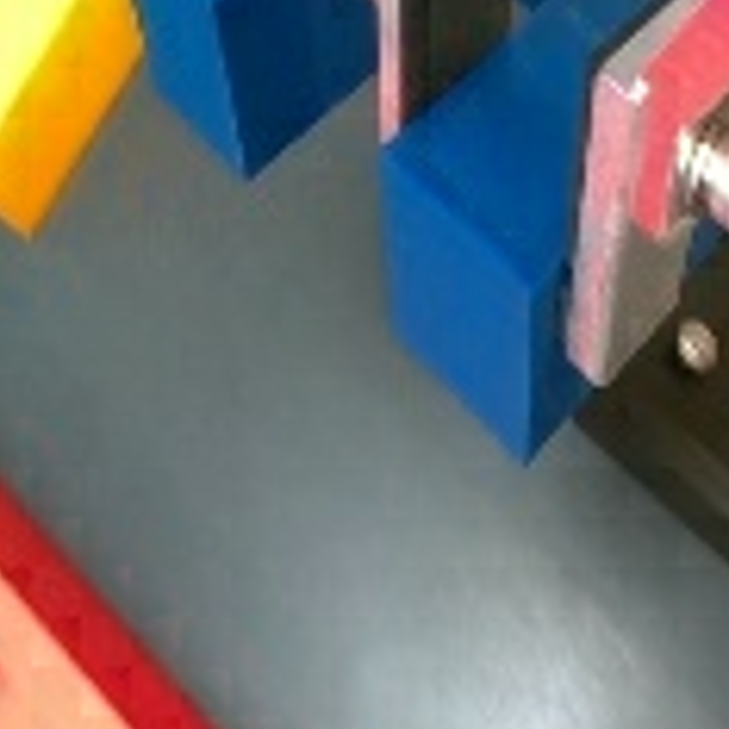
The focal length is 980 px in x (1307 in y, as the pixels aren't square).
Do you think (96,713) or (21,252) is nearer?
(96,713)

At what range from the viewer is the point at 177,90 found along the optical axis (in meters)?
0.202

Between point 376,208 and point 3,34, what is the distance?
126mm

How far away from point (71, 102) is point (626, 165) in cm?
26.3

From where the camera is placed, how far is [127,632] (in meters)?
0.308

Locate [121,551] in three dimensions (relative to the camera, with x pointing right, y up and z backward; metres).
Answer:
(-0.077, -0.045, -0.317)

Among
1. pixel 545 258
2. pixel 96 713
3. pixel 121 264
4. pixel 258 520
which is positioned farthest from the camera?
pixel 121 264

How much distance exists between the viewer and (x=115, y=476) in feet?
1.061

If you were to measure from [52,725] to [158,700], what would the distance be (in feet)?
0.116

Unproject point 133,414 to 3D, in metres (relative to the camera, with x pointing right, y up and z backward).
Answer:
(-0.074, -0.012, -0.326)

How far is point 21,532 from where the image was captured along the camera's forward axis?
1.014 ft

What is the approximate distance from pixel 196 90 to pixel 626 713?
0.553 feet

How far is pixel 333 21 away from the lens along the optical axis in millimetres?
197

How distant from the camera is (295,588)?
0.298m

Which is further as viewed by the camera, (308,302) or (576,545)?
(308,302)

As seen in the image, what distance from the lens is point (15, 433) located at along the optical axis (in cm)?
33.7

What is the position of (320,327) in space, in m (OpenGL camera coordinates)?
(-0.013, 0.009, -0.314)

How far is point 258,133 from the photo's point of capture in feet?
0.638

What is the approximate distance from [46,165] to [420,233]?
8.95 inches

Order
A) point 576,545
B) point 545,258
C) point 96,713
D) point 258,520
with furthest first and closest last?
point 258,520 > point 576,545 > point 96,713 > point 545,258

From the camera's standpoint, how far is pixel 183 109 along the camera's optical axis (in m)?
0.204

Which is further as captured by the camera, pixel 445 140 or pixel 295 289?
pixel 295 289

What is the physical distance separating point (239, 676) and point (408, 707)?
0.173 feet
